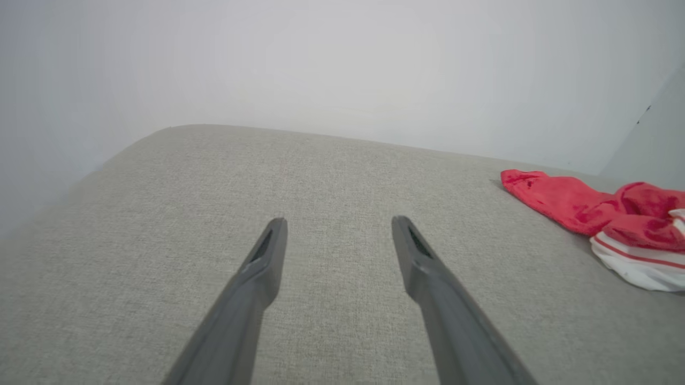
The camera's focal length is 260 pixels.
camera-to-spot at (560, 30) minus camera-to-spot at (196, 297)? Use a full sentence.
Subtracting the depth of the spot at (196, 297) from that of the spot at (560, 30) gives 29.7 centimetres.

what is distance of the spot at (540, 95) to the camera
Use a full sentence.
By my estimate, the spot at (540, 95) is 55.8 centimetres from the camera.

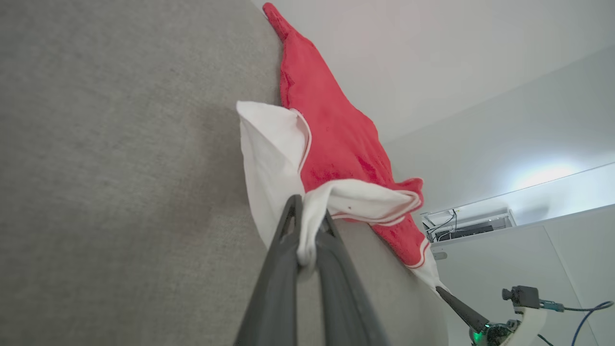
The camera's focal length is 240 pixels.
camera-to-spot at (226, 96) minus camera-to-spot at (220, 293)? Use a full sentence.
Subtracting the depth of the spot at (220, 293) from that of the spot at (226, 96) gives 5.2 centimetres.

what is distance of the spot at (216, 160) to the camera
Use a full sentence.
By my estimate, the spot at (216, 160) is 16.3 centimetres from the camera.

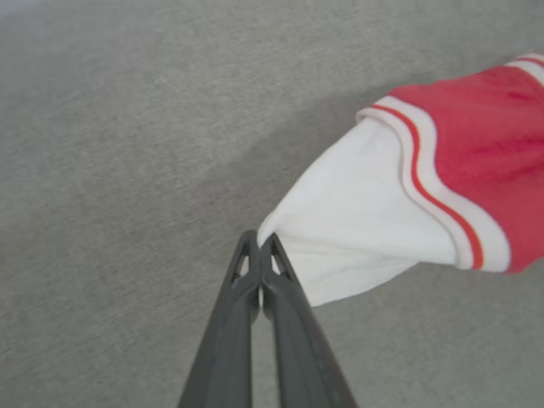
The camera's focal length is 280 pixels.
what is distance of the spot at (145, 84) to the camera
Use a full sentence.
By my estimate, the spot at (145, 84) is 17.0 centimetres from the camera.

